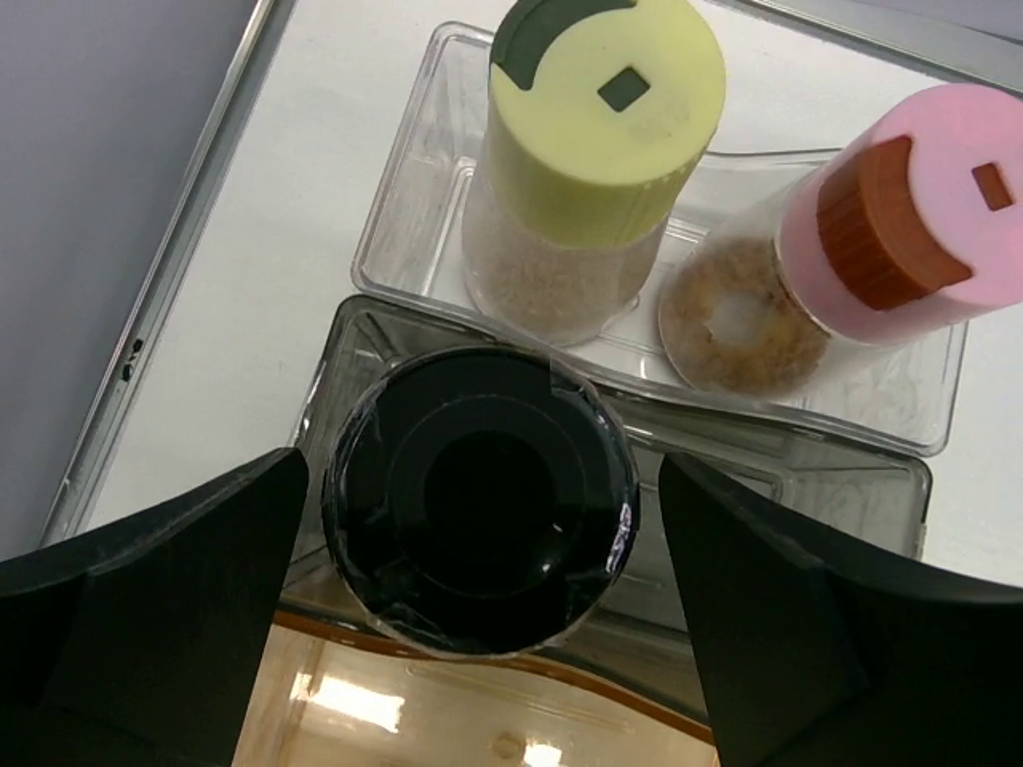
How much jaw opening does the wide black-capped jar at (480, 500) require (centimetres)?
roughly 5.6 centimetres

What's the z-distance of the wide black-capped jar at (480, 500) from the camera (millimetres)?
The camera is 109 millimetres from the wide black-capped jar at (480, 500).

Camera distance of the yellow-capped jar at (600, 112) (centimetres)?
I'd estimate 11.9 centimetres.

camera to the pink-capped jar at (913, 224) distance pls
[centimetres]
12.0 centimetres.

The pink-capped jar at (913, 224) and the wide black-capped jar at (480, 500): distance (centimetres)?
My estimate is 9.9 centimetres.

